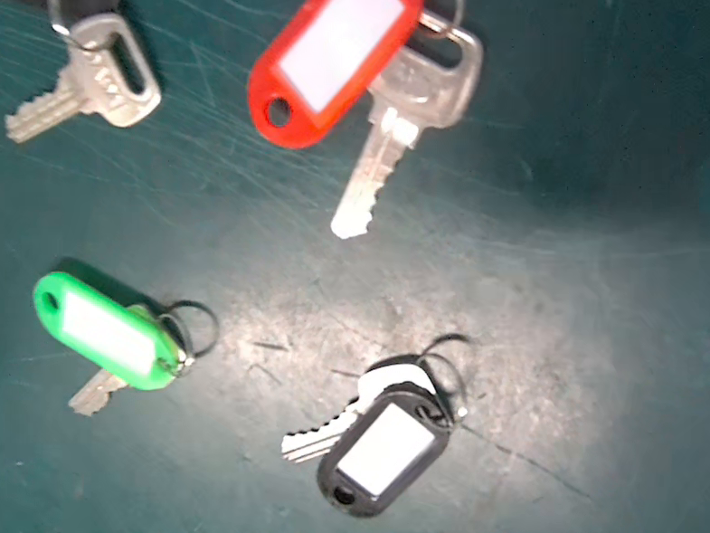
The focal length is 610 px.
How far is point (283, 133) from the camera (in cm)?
14.1
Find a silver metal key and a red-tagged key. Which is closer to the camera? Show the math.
Silver metal key: at (307, 443), depth ≈ 17.6 cm
Red-tagged key: at (355, 22), depth ≈ 12.9 cm
Depths: 12.9 < 17.6
Closer to the camera: red-tagged key
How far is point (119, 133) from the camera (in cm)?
16.2
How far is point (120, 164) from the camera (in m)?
0.165
